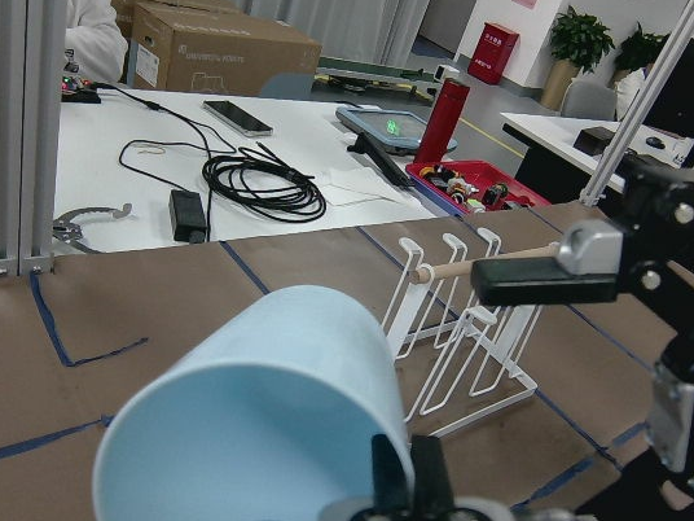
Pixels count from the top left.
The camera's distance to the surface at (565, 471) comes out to 63.3 centimetres.
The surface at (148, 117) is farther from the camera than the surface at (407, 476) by 109.6 centimetres.
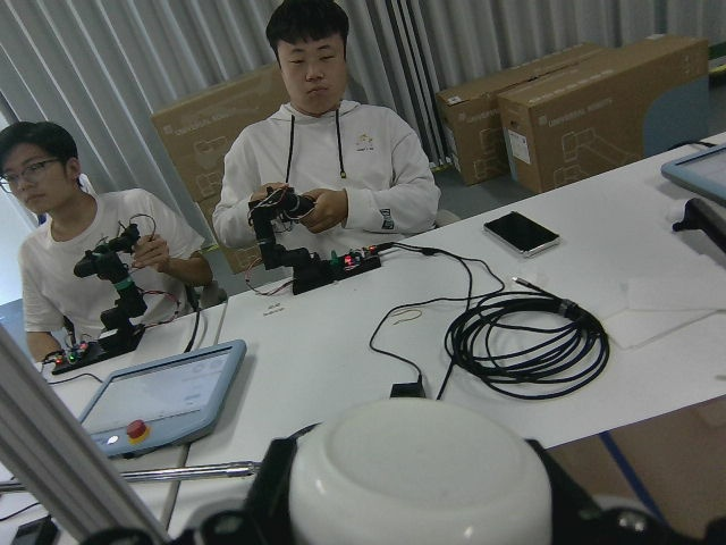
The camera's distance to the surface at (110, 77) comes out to 295.2 centimetres.
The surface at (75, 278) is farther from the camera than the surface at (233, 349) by 48.0 centimetres.
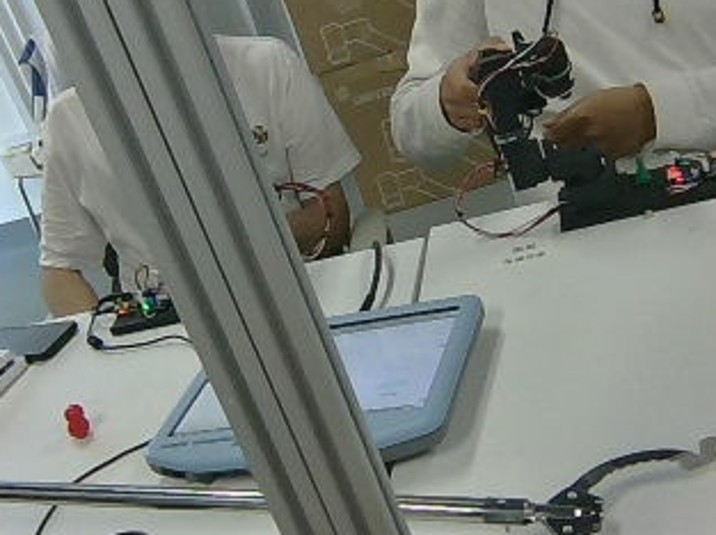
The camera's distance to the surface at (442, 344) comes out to 98.0 centimetres.
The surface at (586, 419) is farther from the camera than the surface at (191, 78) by 41.8 centimetres.
